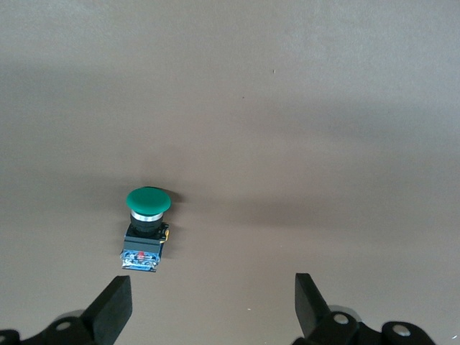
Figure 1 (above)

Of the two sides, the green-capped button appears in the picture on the left.
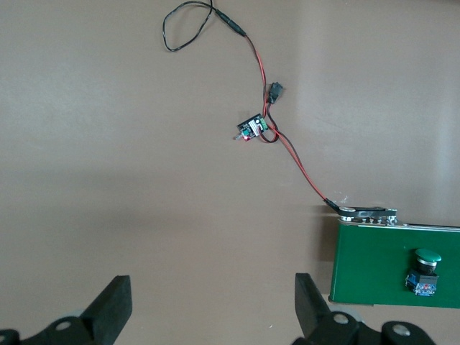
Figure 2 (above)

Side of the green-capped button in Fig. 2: right.
